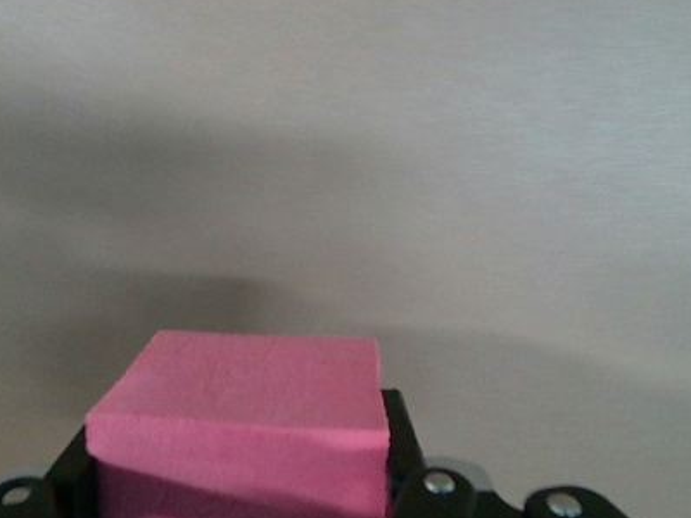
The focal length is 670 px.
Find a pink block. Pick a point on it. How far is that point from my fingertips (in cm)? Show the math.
Where the fingertips would meet: at (251, 417), depth ≈ 16.4 cm
Pink block: at (240, 446), depth ≈ 12.1 cm
Ahead = object depth − fingertip depth = 12.1 − 16.4 = -4.3 cm
Right of the fingertips ≈ 0.1 cm
Down from the fingertips ≈ -1.0 cm
Straight-line distance = √(ahead² + right² + down²) = √((-4.3)² + 0.1² + (-1.0)²) = 4.4 cm
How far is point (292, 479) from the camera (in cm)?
12.1
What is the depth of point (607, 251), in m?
0.244
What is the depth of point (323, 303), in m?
0.257
